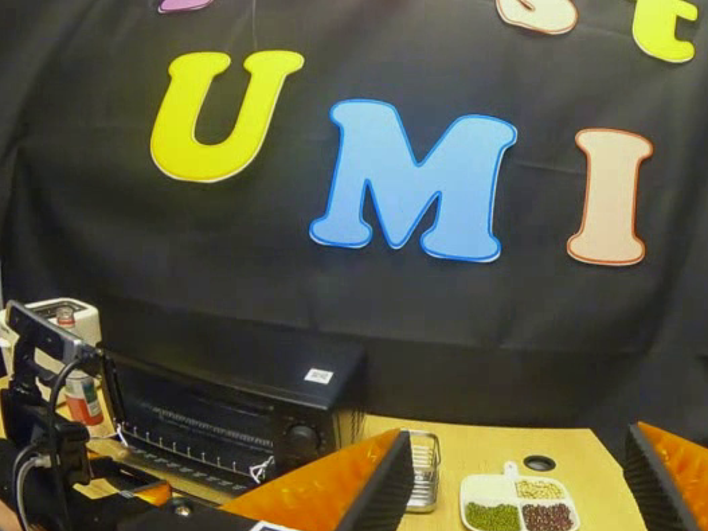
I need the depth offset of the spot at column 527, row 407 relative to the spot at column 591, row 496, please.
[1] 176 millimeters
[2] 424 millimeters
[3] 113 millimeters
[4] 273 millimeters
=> [4] 273 millimeters
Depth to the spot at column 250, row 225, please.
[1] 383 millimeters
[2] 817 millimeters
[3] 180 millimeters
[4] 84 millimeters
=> [2] 817 millimeters
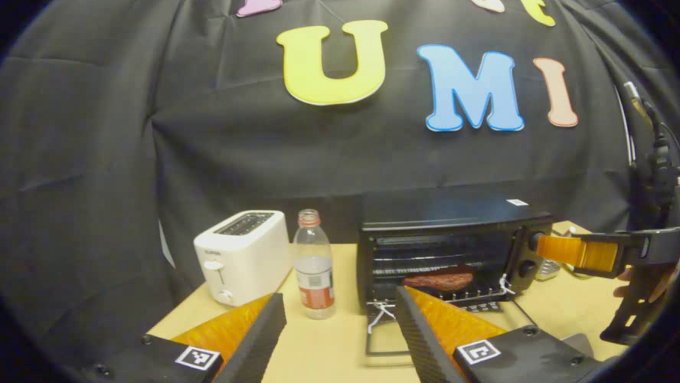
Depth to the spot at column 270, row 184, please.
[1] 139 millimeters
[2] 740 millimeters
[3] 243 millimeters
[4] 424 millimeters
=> [2] 740 millimeters
